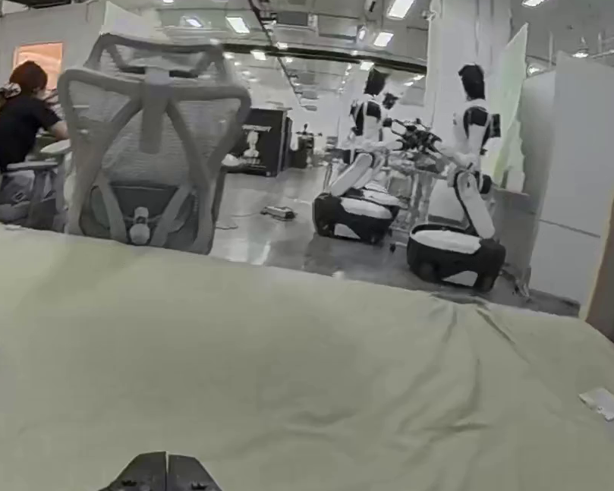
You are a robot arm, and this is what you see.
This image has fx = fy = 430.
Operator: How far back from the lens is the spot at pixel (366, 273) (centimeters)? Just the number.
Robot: 302.7
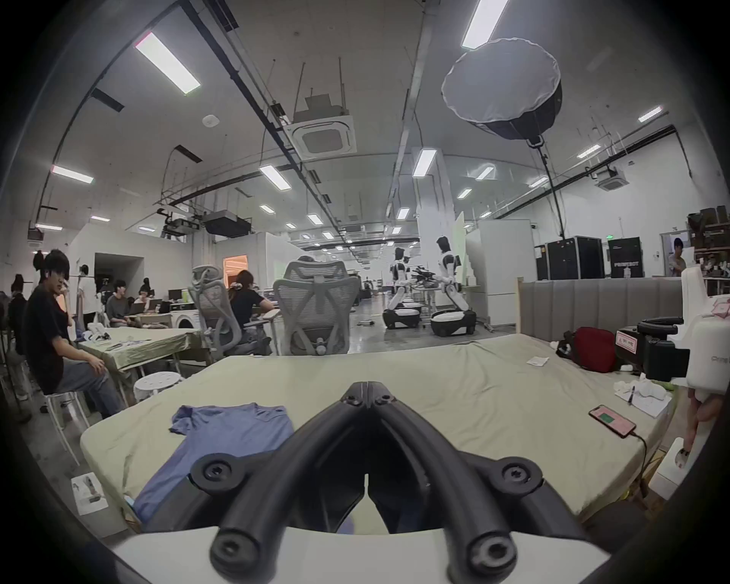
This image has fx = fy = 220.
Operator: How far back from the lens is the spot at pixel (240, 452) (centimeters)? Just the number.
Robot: 38.8
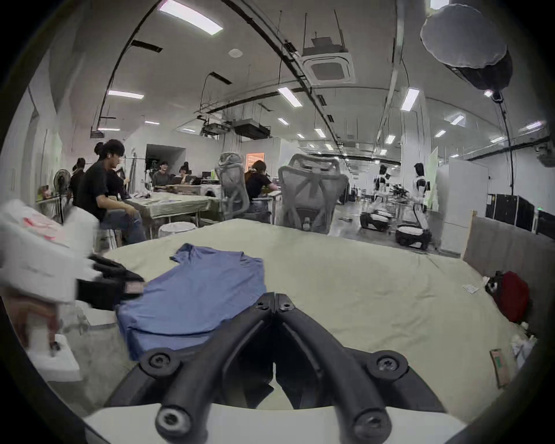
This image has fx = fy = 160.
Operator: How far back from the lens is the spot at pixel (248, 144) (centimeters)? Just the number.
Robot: 721.4
